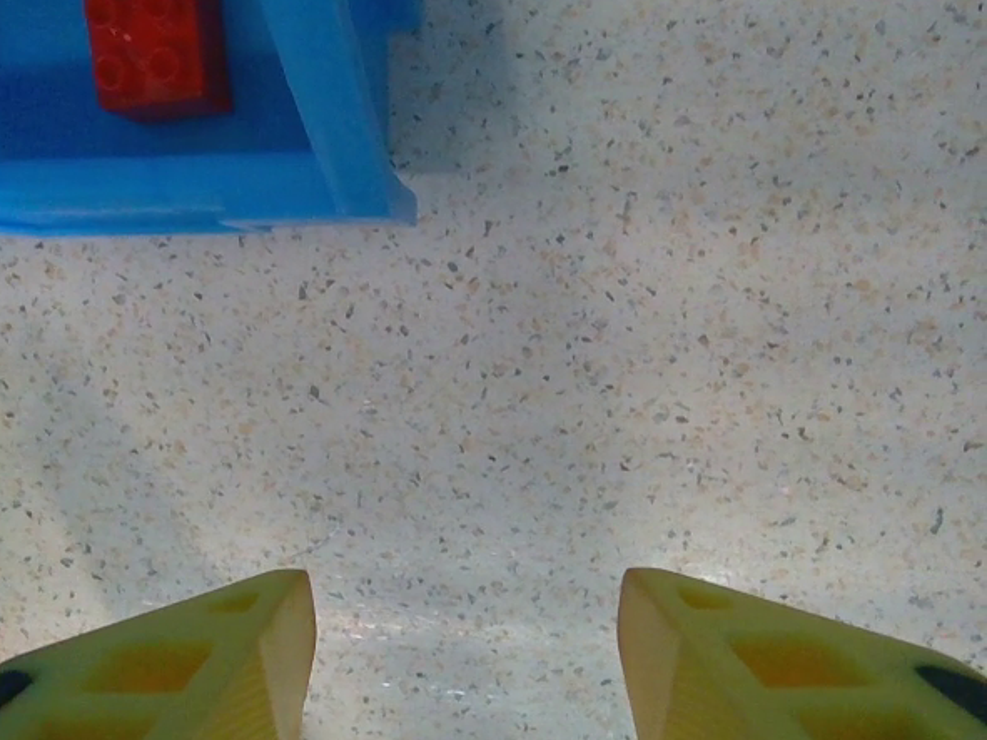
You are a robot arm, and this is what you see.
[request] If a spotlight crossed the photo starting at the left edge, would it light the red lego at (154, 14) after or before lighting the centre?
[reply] Before.
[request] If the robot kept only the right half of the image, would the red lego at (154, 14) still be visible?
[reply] No.
